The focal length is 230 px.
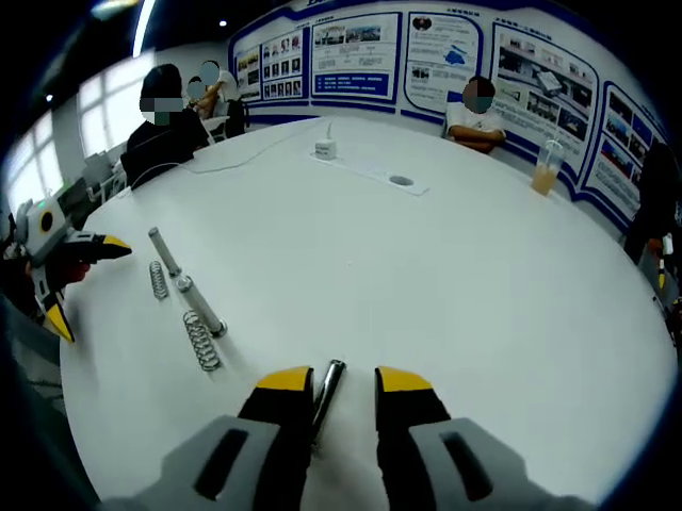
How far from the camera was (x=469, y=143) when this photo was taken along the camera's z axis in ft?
3.53

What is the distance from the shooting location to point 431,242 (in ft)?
0.78

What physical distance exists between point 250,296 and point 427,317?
0.15 m

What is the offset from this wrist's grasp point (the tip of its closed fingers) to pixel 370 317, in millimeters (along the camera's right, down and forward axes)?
(15, -20, 41)

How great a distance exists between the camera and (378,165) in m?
0.41

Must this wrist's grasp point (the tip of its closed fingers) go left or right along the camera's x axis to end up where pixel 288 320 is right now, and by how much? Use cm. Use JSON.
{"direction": "left", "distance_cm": 4.7}

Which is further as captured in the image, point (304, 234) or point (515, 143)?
point (515, 143)

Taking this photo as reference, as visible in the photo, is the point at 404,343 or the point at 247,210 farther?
the point at 247,210

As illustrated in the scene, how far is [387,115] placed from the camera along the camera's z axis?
1855 millimetres

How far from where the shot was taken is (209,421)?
9.9 centimetres

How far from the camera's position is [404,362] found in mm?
140

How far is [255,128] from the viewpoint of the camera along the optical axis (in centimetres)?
330.2

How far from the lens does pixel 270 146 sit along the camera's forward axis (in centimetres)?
51.8

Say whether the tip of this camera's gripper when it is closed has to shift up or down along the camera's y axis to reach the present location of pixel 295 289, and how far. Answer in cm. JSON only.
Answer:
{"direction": "up", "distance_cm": 4.0}

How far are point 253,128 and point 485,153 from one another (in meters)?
3.87

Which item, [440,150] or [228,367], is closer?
[228,367]

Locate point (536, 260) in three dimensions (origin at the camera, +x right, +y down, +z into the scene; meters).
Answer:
(0.263, -0.004, 0.225)

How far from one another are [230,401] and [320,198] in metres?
0.26

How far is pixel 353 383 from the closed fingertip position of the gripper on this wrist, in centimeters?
1.7

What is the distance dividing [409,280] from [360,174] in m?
0.24

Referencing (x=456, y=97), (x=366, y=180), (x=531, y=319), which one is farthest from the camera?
(x=456, y=97)

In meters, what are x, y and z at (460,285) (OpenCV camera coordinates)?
(0.110, 0.022, 0.192)

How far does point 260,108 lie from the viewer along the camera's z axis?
2.89 meters

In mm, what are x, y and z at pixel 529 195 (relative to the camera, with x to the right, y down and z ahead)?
(469, -172, 409)

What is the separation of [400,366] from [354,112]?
2.57m

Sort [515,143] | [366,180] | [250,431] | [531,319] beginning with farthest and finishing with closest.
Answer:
[515,143]
[366,180]
[531,319]
[250,431]

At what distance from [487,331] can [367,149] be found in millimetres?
479
